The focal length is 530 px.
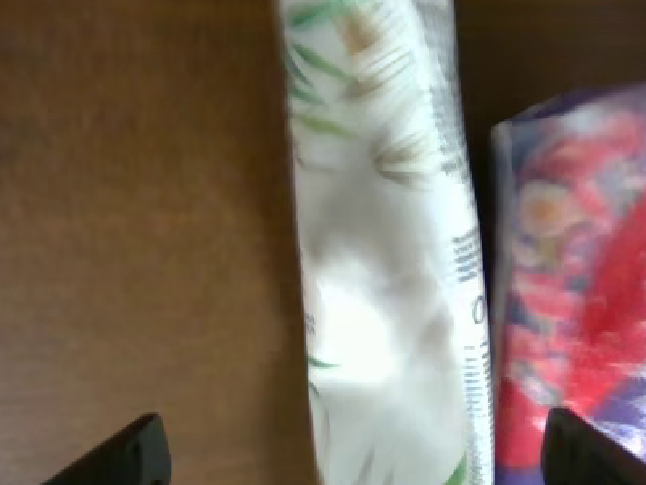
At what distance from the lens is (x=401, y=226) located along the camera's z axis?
0.12 m

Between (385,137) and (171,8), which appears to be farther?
(171,8)

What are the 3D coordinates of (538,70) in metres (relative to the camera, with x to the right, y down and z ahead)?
(0.069, -0.055, 0.162)

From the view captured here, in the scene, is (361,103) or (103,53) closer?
(361,103)

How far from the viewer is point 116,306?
15.8 cm

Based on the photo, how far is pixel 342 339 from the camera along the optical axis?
5.11 inches

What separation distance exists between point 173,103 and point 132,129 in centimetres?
1.3

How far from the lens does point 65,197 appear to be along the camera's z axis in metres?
0.15

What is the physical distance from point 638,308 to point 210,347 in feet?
0.39

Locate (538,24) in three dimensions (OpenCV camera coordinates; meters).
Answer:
(0.067, -0.068, 0.160)

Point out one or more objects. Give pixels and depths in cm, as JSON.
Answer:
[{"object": "tube", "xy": [382, 255], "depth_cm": 12.2}]

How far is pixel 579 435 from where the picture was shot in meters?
0.08

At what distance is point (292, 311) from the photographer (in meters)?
0.17

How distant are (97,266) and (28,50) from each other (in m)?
0.06

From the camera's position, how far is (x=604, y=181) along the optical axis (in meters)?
0.11

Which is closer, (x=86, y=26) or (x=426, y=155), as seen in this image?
(x=426, y=155)

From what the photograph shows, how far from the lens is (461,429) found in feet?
0.42

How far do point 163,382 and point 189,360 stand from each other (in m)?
0.01
